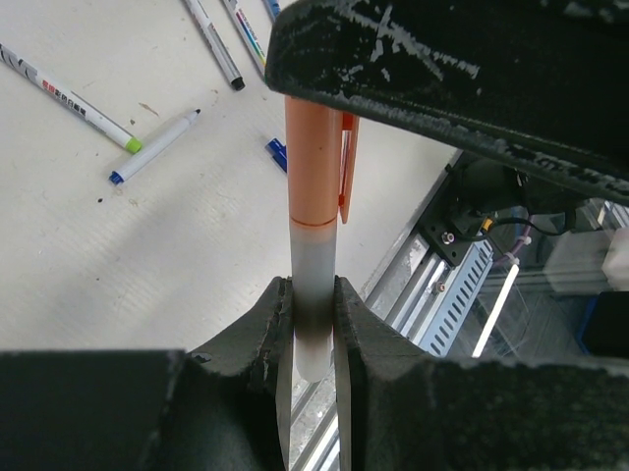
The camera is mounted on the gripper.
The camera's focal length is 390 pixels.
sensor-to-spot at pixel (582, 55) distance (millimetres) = 60
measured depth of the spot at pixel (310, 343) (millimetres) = 135
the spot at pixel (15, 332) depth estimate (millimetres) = 229
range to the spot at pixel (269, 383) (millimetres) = 75
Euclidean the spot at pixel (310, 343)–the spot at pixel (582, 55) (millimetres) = 109
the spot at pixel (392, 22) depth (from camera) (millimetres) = 62
